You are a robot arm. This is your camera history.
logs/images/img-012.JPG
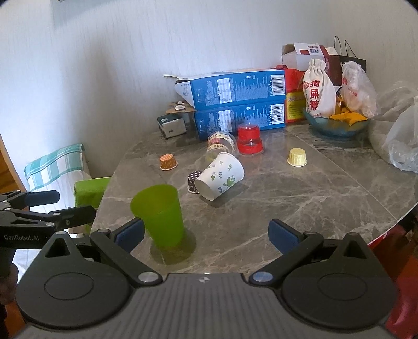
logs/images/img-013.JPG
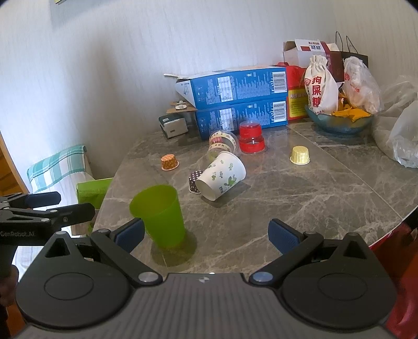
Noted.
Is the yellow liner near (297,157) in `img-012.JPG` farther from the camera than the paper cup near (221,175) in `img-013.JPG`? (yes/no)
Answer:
Yes.
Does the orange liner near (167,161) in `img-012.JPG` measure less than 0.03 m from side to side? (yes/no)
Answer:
No.
